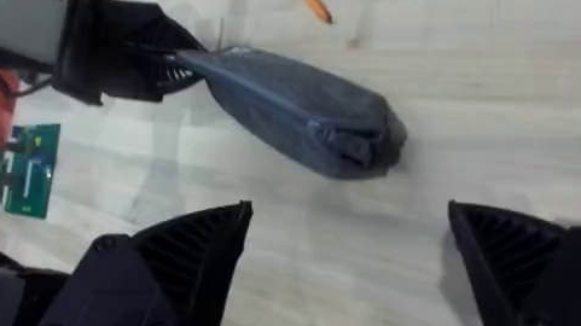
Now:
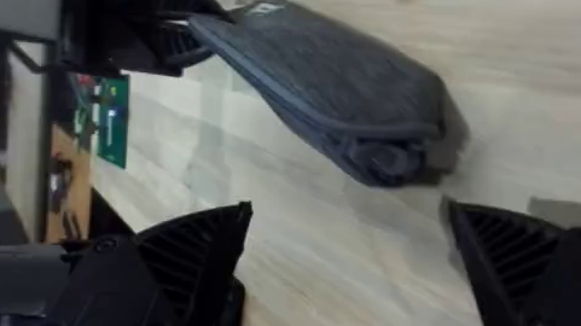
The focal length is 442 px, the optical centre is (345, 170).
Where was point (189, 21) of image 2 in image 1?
[177, 54]
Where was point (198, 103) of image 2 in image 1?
[150, 141]
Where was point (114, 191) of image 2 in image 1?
[24, 245]
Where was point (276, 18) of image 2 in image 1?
[253, 55]
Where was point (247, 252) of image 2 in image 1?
hidden
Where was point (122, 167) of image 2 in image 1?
[41, 217]
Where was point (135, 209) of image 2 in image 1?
[54, 258]
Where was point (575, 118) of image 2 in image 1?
[480, 116]
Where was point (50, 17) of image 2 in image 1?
[51, 44]
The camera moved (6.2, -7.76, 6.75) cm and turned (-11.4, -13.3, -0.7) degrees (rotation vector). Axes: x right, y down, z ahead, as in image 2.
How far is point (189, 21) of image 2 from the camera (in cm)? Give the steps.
Same point in image 1: (177, 54)
Lens distortion: small
Corrected for the turn = (177, 54) rotated by (11.4, 13.3, 0.7) degrees = (281, -38)
Parallax in x = 281 - 189 = 92 px
Pixels from centre = 281 - 345 = -64 px
Depth = (focal length * move right - pixels from centre * move ahead) / parallax = (442 * 6.2 - (-64) * 6.75) / 92 = (2740.4 - (-432)) / 92 = 3172.4 / 92 = 34.5 cm
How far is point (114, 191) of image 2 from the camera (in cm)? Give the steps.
Same point in image 1: (24, 245)
Lens distortion: small
Corrected for the turn = (24, 245) rotated by (11.4, 13.3, 0.7) degrees = (163, 149)
Parallax in x = 163 - 114 = 49 px
Pixels from centre = 163 - 345 = -182 px
Depth = (focal length * move right - pixels from centre * move ahead) / parallax = (442 * 6.2 - (-182) * 6.75) / 49 = (2740.4 - (-1228.5)) / 49 = 3968.9 / 49 = 81.0 cm
